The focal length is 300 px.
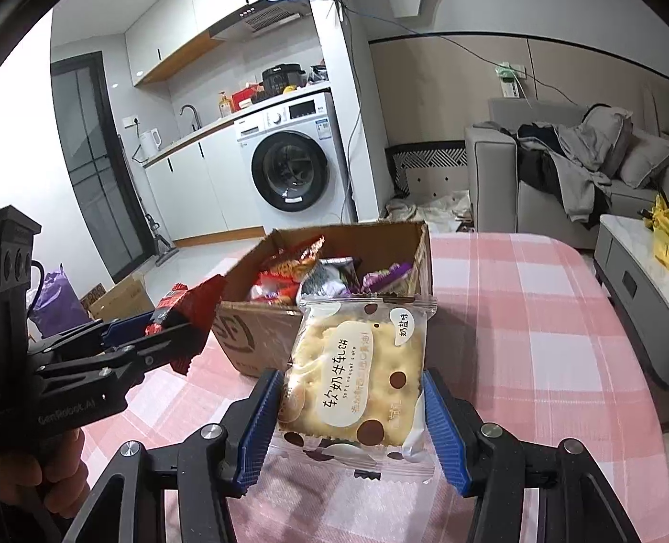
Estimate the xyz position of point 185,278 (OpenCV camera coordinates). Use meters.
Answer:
(-1.176, 0.029, 2.108)

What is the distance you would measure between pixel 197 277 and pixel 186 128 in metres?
1.72

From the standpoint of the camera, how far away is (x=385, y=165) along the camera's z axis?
2063 millimetres

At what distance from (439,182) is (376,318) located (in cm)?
220.4

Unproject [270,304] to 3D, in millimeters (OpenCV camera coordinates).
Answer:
(-52, 26, 236)

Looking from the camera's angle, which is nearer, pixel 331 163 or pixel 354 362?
pixel 354 362

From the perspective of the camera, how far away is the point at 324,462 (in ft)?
0.37

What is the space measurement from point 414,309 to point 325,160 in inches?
69.16

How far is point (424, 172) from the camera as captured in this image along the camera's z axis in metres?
2.09

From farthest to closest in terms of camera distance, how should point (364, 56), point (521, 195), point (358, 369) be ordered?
1. point (364, 56)
2. point (521, 195)
3. point (358, 369)

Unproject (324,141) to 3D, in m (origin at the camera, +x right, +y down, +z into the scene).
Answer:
(-0.066, -0.803, 1.675)

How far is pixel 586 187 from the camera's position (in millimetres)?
938

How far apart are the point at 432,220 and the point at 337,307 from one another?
71.21 inches

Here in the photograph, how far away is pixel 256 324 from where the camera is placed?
25.0cm

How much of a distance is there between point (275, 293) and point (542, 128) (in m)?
1.80

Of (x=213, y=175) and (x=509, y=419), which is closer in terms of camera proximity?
(x=509, y=419)

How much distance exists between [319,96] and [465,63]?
1.10 metres

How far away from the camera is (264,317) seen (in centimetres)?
23.9

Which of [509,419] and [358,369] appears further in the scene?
[509,419]

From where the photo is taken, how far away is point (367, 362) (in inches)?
4.88

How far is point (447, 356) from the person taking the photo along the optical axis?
0.940 ft

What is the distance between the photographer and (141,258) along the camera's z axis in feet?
8.26

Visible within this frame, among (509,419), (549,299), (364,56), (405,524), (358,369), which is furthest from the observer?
(364,56)
